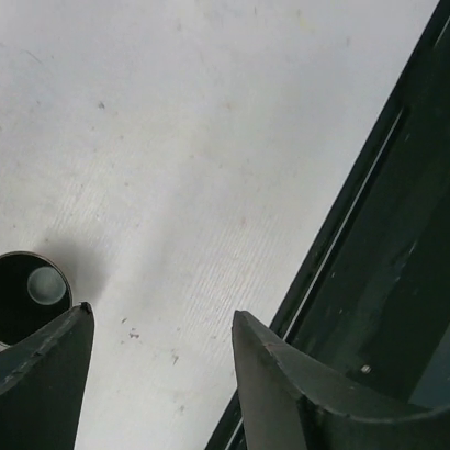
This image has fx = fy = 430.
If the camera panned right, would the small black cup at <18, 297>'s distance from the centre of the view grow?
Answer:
Yes.
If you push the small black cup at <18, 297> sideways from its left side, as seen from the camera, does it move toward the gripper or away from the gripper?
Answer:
Toward the gripper.
